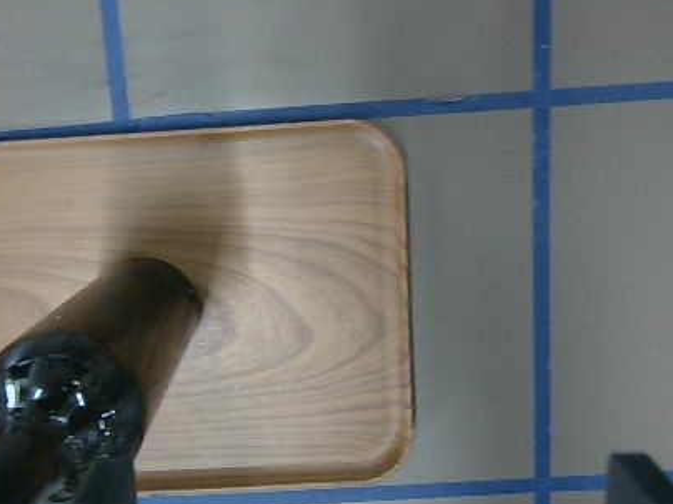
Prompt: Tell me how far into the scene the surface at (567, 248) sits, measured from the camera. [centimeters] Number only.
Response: 47.0

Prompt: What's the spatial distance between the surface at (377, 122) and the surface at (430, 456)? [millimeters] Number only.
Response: 214

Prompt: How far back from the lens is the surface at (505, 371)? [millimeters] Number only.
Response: 487

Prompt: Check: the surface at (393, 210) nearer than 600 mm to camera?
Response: yes

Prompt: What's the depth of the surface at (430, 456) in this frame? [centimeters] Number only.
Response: 50.0

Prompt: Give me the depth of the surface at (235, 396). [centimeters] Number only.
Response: 48.7

